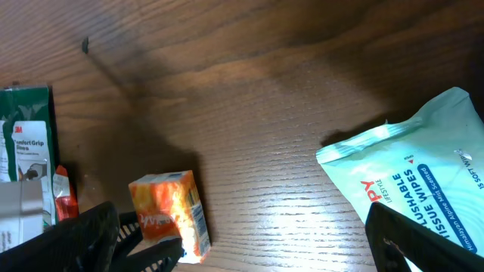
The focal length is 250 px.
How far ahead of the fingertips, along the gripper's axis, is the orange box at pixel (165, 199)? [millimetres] Roughly 87 mm
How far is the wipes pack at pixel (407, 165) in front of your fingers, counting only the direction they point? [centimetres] Roughly 4.3 cm
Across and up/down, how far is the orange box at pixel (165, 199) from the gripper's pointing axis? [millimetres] Left by 61 mm, down by 59 mm
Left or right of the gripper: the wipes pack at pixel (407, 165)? Right
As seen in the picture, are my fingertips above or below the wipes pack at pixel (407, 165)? Below
